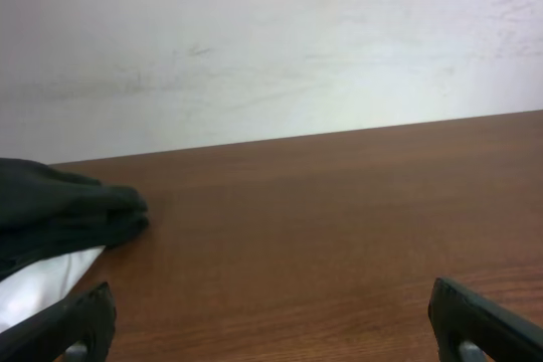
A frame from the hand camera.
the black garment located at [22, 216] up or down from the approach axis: down
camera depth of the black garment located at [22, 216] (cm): 27.1
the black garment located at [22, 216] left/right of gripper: left
